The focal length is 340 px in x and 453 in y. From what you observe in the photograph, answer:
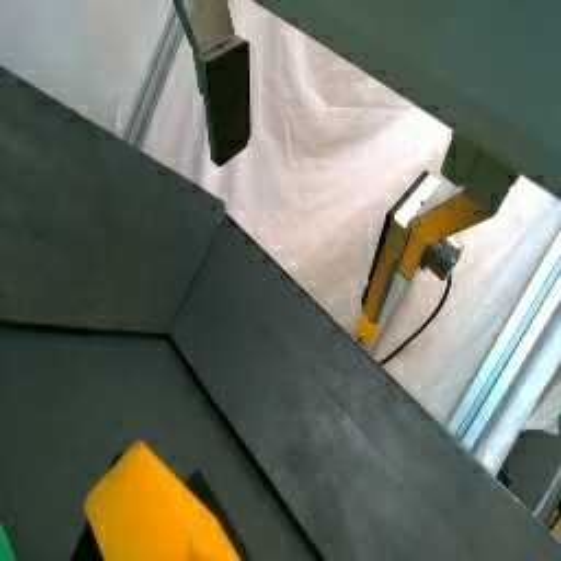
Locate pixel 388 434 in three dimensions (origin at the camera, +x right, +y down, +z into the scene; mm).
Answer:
(148, 146, 438)

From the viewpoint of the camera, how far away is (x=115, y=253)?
1.484ft

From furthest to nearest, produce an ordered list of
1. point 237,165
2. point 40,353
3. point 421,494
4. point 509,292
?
point 237,165 → point 509,292 → point 421,494 → point 40,353

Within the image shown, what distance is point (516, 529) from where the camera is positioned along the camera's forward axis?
1.258ft

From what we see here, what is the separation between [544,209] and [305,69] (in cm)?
49.2

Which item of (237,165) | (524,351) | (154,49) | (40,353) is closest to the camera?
(40,353)

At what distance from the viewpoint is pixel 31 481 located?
0.255 metres

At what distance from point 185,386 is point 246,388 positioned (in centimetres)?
8.3

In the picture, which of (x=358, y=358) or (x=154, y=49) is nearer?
(x=358, y=358)

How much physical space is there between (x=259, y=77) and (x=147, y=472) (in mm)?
772

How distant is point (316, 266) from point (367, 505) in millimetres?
334

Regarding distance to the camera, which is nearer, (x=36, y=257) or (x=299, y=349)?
(x=36, y=257)

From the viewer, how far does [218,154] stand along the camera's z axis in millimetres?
150

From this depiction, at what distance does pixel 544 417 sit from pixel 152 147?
3.047ft

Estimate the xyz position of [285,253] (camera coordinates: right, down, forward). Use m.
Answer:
(0.025, -0.045, 0.692)

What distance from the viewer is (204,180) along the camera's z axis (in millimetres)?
833

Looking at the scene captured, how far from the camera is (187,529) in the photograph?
14.8 cm

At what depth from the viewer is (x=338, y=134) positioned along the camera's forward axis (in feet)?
2.299

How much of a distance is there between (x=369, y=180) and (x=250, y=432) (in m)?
0.402

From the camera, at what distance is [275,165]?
0.768 meters

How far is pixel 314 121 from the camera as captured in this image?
2.396ft

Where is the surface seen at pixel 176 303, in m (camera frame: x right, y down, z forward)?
(-0.152, 0.024, 0.535)
